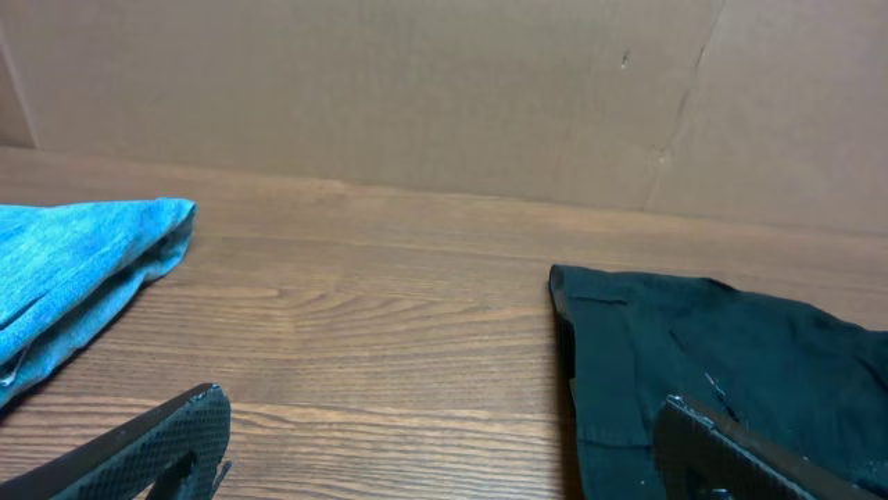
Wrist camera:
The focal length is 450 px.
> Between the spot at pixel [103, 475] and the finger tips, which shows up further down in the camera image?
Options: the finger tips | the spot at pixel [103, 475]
the spot at pixel [103, 475]
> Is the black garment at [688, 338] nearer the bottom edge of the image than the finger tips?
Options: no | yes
no
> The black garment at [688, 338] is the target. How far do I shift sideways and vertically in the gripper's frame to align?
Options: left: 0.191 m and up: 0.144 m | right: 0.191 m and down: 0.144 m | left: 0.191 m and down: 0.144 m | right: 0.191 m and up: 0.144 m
right: 0.191 m and down: 0.144 m
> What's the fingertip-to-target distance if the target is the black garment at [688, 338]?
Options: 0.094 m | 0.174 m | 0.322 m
0.322 m
